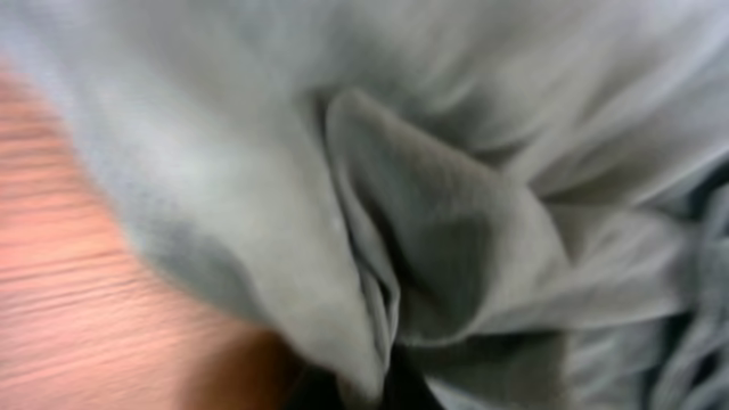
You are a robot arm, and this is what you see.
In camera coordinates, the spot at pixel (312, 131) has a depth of 3.4 in.
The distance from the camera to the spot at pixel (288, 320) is 3.9 in.
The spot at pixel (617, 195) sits 4.9 in from the camera.
